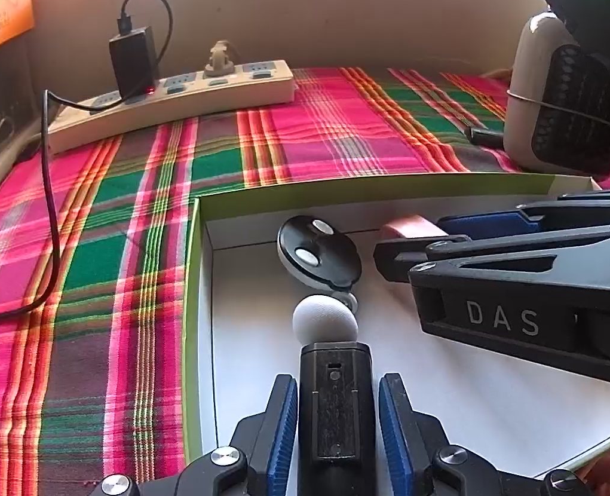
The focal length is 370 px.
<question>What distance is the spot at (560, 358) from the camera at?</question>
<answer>0.058 meters</answer>
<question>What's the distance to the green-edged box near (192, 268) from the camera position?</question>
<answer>0.135 meters</answer>
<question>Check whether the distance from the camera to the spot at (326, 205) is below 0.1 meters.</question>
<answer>no</answer>
